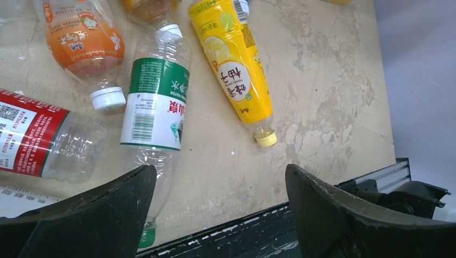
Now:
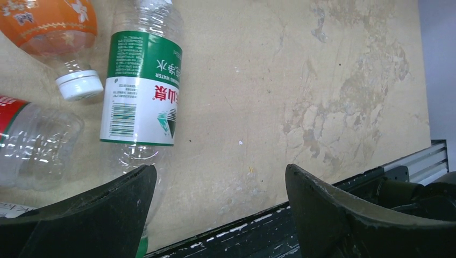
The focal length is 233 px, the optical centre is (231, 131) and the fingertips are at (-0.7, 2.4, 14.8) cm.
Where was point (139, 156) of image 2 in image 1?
[154, 156]
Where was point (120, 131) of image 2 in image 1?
[140, 136]
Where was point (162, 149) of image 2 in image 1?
[172, 153]
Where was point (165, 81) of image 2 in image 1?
[177, 97]
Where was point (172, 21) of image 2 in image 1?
[183, 51]
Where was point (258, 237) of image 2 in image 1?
[246, 238]
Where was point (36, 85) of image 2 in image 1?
[68, 97]
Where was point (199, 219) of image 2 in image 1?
[196, 218]
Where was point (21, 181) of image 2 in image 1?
[60, 174]
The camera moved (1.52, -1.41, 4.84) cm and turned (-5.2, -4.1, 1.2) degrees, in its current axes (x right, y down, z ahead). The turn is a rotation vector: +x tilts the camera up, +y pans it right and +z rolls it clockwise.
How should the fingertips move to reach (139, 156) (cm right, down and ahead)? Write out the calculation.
Same point in image 1: (154, 156)
Lens distortion: small
Without the rotation = (154, 156) rotated by (5.2, 4.1, -1.2) degrees = (173, 136)
Shift in x = 173 - 139 = 34 px
Pixels from centre = 173 - 231 = -58 px
Depth = (focal length * move right - pixels from centre * move ahead) / shift = (233 * 1.52 - (-58) * 4.84) / 34 = (354.16 - (-280.72)) / 34 = 634.88 / 34 = 18.7 cm
Right of the camera = (x - centre x) * depth / focal length = (139 - 231) * 18.7 / 233 = -7.4 cm
Down from the camera = (y - centre y) * depth / focal length = (156 - 131) * 18.7 / 233 = 2.0 cm
Offset = (right, down, depth) - fingertips = (-7.4, 2.0, 18.7) - (-0.7, 2.4, 14.8) = (-6.7, -0.4, 3.9) cm
Would closing now pinch that exact spot? no
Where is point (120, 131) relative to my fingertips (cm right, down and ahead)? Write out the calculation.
Same point in image 1: (140, 136)
Lens distortion: small
Without the rotation = (140, 136) rotated by (5.2, 4.1, -1.2) degrees = (158, 117)
Shift in x = 158 - 120 = 38 px
Pixels from centre = 158 - 231 = -73 px
Depth = (focal length * move right - pixels from centre * move ahead) / shift = (233 * 1.52 - (-73) * 4.84) / 38 = (354.16 - (-353.32)) / 38 = 707.48 / 38 = 18.6 cm
Right of the camera = (x - centre x) * depth / focal length = (120 - 231) * 18.6 / 233 = -8.9 cm
Down from the camera = (y - centre y) * depth / focal length = (131 - 131) * 18.6 / 233 = 0.0 cm
Offset = (right, down, depth) - fingertips = (-8.9, 0.0, 18.6) - (-0.7, 2.4, 14.8) = (-8.2, -2.4, 3.8) cm
Would closing now pinch that exact spot? no
